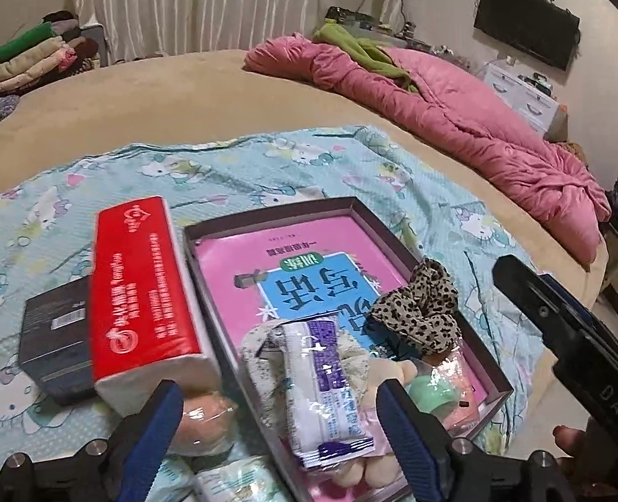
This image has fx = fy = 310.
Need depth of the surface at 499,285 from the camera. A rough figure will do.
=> 13 cm.
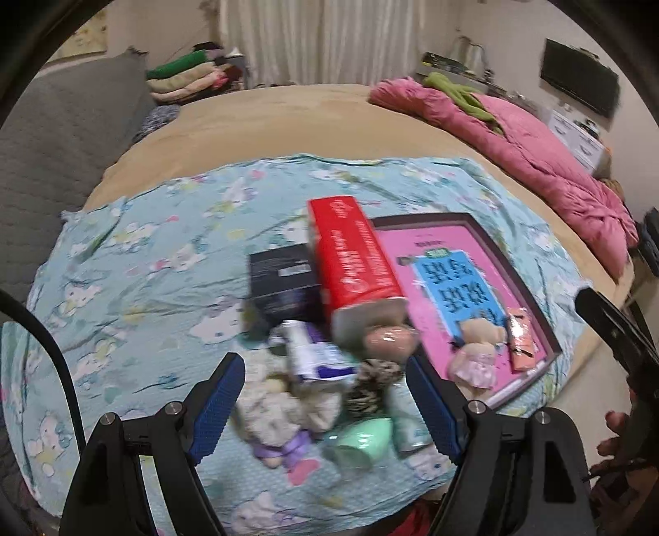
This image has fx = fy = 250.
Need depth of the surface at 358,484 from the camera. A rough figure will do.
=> 20 cm.
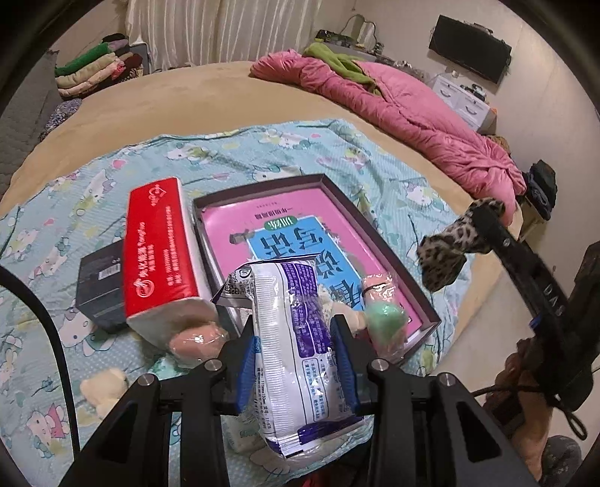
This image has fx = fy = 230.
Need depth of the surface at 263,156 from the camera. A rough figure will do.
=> 44 cm.
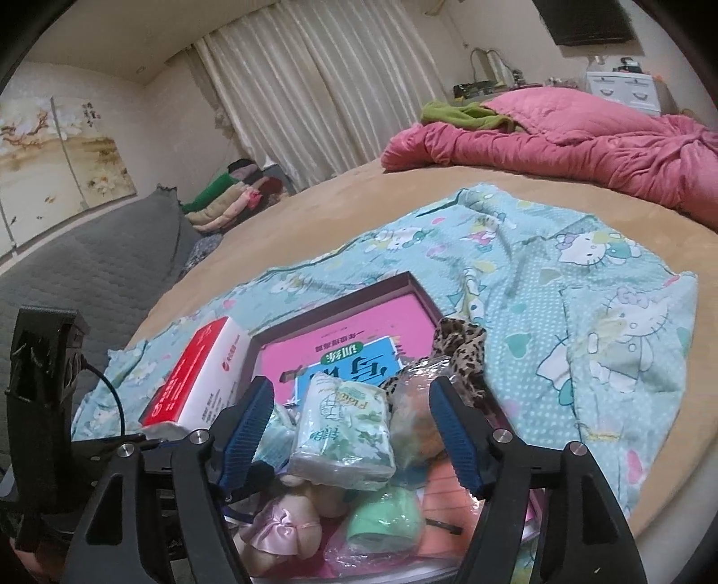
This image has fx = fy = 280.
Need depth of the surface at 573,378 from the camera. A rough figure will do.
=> 16 cm.
